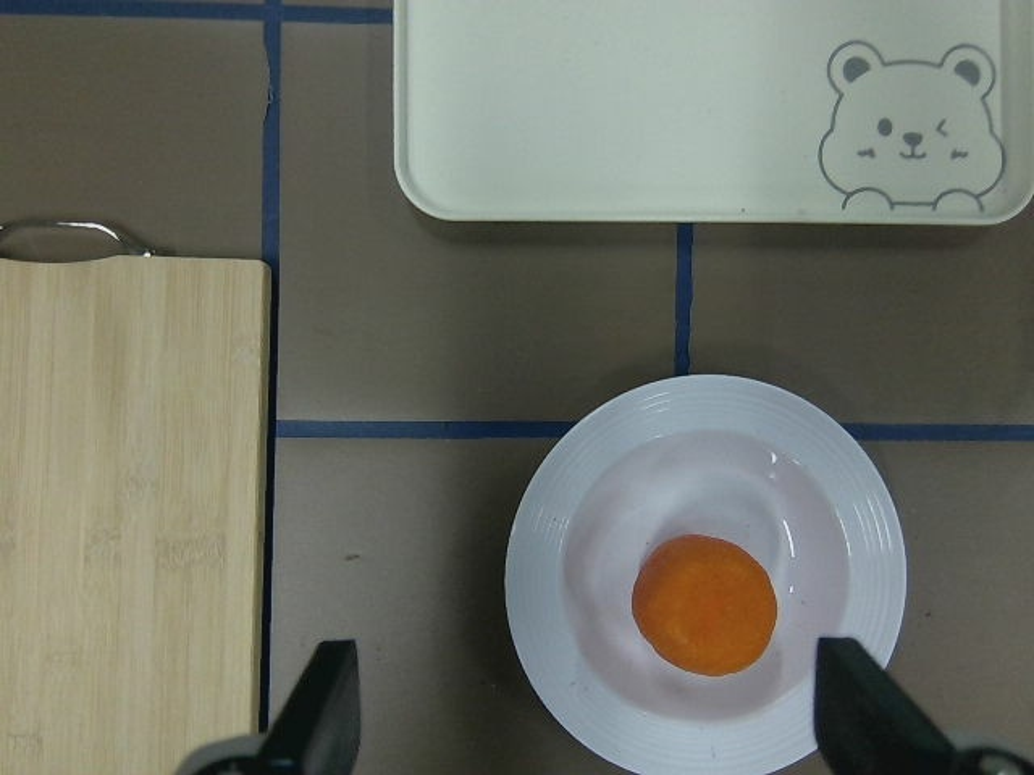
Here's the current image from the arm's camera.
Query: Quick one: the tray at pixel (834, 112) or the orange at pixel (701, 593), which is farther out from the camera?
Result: the tray
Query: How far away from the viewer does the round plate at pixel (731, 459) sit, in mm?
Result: 447mm
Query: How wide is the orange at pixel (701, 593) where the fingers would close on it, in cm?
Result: 7.4cm
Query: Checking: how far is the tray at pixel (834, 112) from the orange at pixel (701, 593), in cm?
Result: 31.7cm
